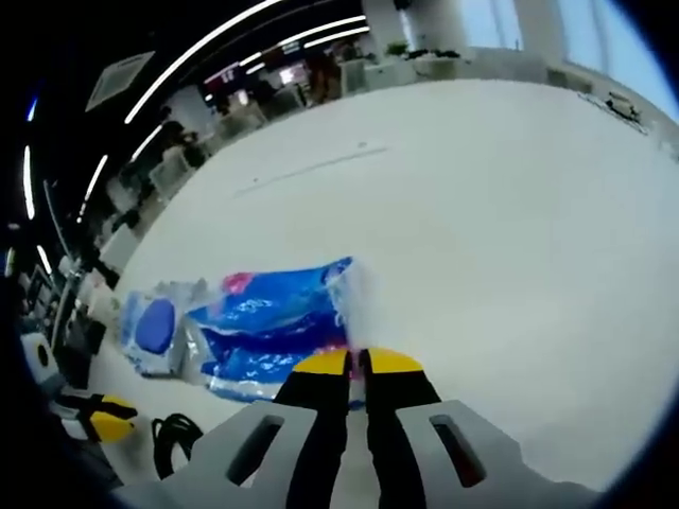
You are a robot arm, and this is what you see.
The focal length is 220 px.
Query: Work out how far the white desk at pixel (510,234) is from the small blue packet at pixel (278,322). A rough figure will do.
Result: 18cm
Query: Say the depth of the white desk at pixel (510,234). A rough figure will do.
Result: 14cm
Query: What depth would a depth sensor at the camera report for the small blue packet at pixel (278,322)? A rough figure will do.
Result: 12cm
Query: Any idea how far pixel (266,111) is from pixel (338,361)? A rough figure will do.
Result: 260cm
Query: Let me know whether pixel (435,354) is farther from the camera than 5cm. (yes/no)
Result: Yes
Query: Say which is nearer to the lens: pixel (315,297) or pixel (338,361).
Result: Pixel (338,361)
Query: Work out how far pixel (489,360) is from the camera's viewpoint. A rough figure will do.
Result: 10cm
